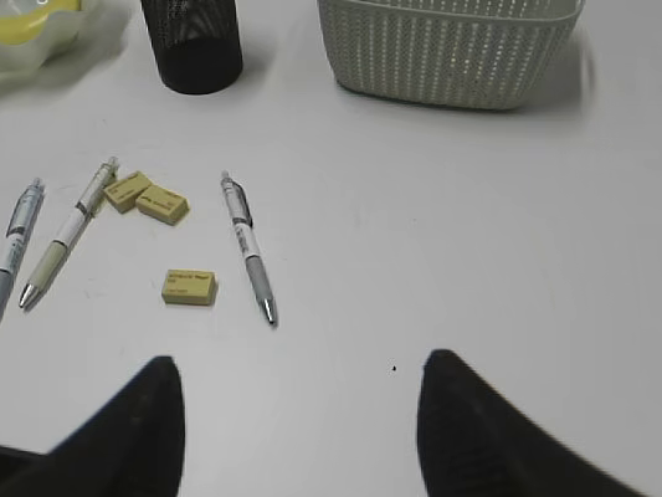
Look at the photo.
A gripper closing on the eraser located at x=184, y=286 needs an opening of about 2 centimetres.
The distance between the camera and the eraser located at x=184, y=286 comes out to 38 centimetres.
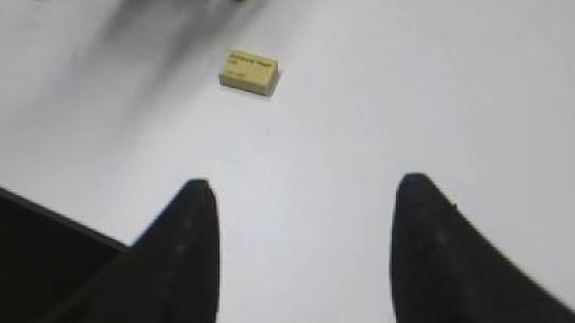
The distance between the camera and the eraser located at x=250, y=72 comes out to 38 centimetres.
